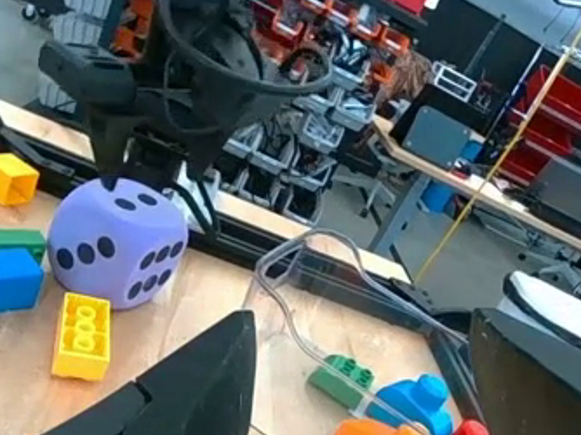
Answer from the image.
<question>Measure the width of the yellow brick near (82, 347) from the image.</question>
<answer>About 3.3 centimeters.</answer>
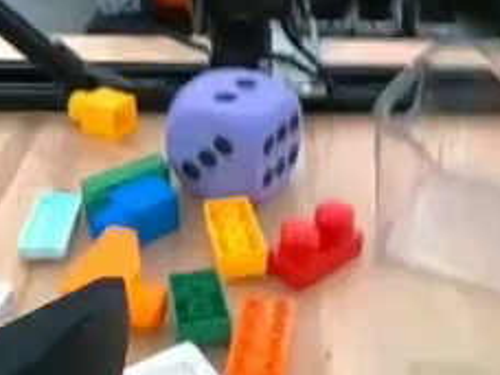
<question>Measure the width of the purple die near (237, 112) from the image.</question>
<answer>About 10.1 centimeters.</answer>
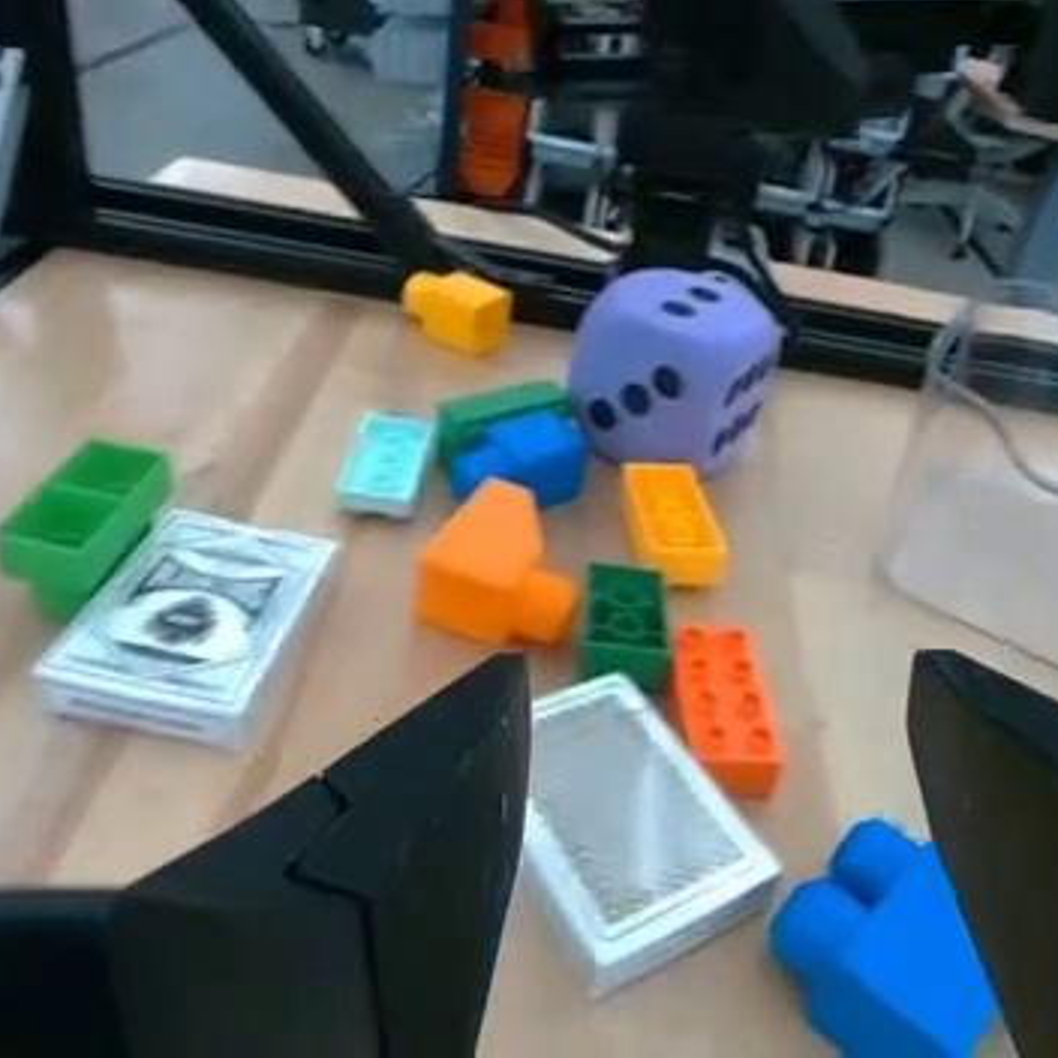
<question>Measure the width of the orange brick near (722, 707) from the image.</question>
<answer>About 3.5 centimeters.</answer>
